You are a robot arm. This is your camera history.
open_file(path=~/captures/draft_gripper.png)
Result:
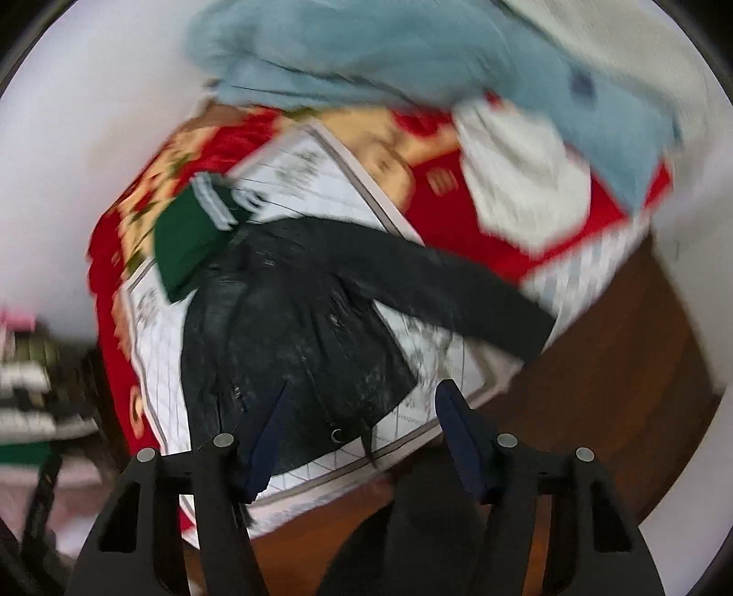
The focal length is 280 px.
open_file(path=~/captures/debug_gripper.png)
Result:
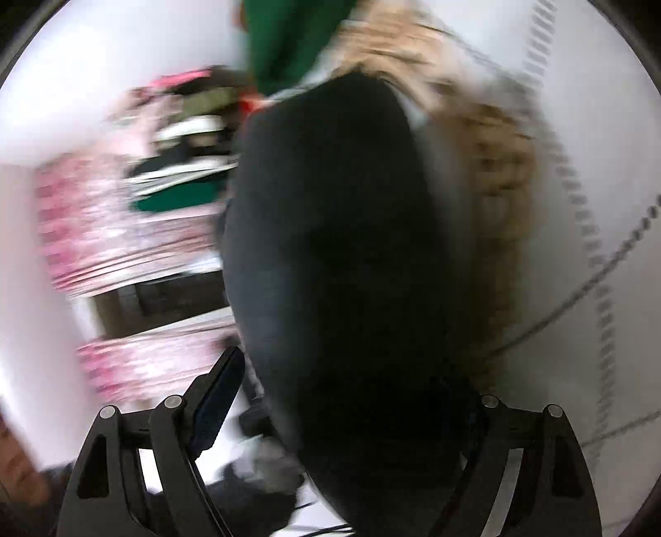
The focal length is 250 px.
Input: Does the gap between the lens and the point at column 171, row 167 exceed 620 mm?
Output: Yes
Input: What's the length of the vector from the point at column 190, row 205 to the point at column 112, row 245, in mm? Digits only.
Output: 1049
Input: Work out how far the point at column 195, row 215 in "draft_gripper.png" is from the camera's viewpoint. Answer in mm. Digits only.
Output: 639
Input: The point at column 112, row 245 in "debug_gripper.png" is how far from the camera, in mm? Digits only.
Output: 1644
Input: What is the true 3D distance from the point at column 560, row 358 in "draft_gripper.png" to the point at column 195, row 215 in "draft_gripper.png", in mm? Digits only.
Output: 1312
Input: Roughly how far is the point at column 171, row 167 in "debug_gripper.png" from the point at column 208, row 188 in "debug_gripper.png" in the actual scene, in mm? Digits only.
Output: 301
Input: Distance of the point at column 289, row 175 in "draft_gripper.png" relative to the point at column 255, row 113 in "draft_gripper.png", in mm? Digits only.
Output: 422
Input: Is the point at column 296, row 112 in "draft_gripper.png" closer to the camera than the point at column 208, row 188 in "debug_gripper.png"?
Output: Yes
